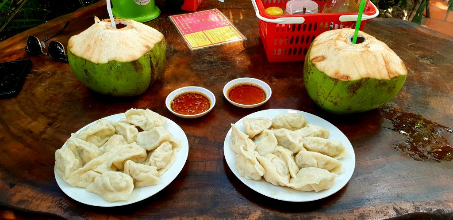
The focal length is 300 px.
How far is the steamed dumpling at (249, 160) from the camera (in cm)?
47.8
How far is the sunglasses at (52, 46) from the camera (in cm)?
78.3
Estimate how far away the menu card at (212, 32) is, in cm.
93.5
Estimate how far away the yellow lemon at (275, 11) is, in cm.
80.2
